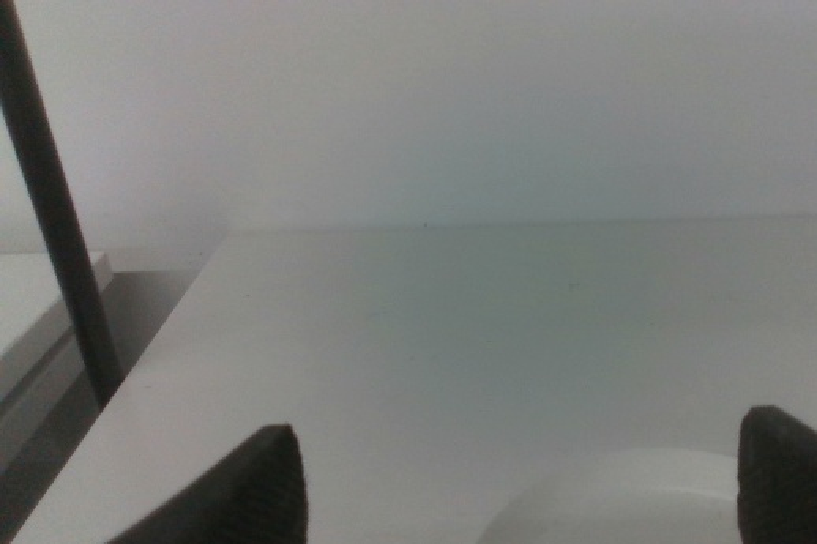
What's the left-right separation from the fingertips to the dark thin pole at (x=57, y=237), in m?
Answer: left 0.265 metres
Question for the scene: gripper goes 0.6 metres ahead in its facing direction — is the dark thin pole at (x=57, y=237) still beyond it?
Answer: no
